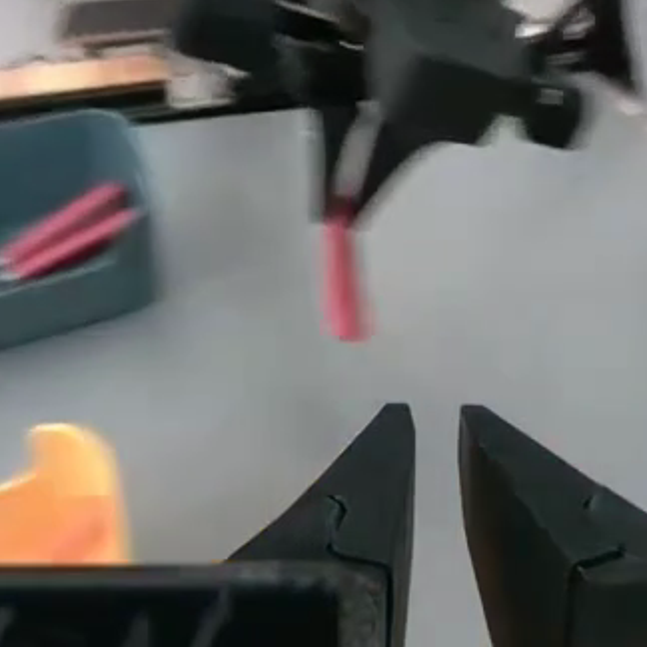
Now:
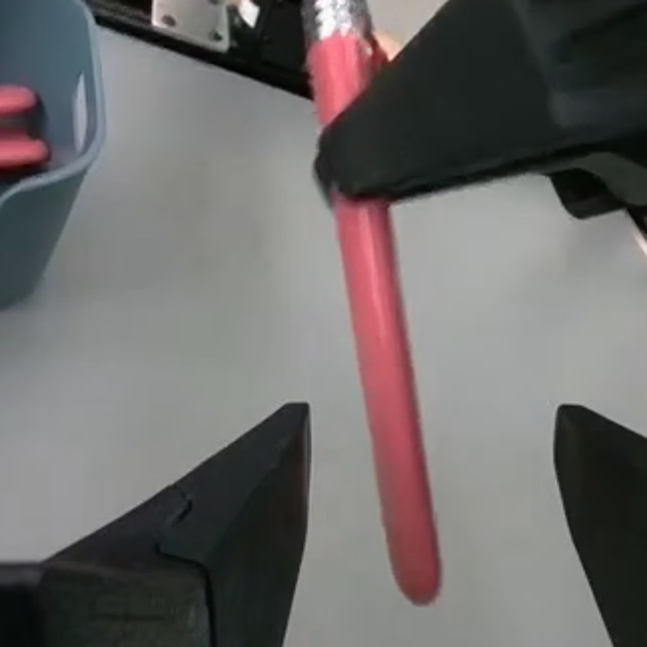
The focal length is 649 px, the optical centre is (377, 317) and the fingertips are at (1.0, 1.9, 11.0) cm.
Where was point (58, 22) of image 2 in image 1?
[114, 136]
